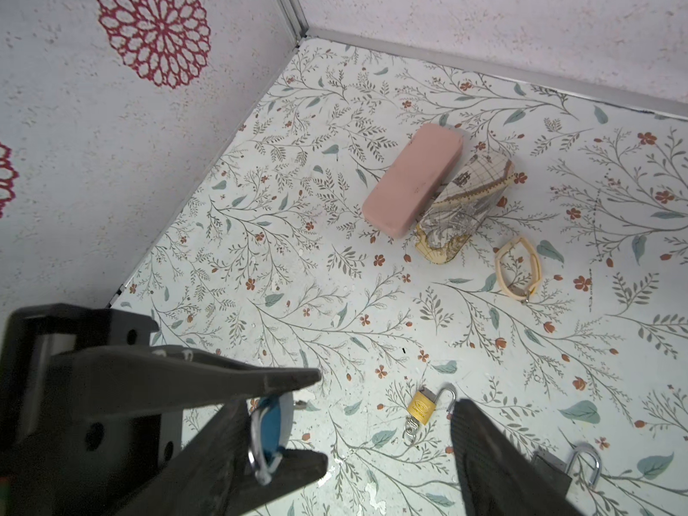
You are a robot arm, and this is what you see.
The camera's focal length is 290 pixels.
What's the distance from my viewpoint to the key located at <274, 424>, in cm? Roughly is fine.
11
How far are the brass lock located at <422, 406> and the point at <612, 38> from each other, in cm? Roughly is fine.
50
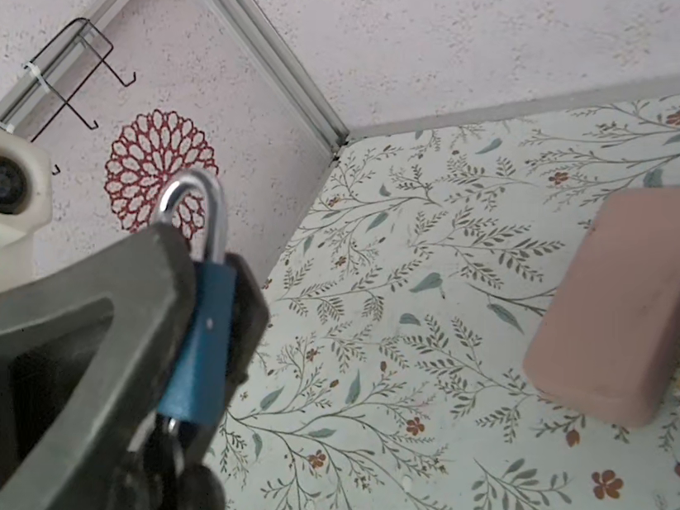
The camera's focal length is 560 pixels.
What's the distance from my viewpoint to the point at <608, 163>, in cm? Roughly is fine.
56
How far are the padlock located at <202, 342> and the pink block located at <622, 309> from each other, in cm? Roughly is fine.
39
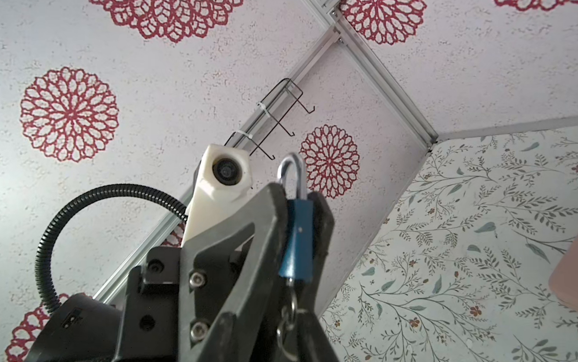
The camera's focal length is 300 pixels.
What's the distance from my viewpoint to the blue padlock located at <298, 240>, in cm? Roughly is fine.
11
How far are the point at <53, 91> and the blue padlock located at <298, 240> from each other, in cm? Roughly is fine.
64
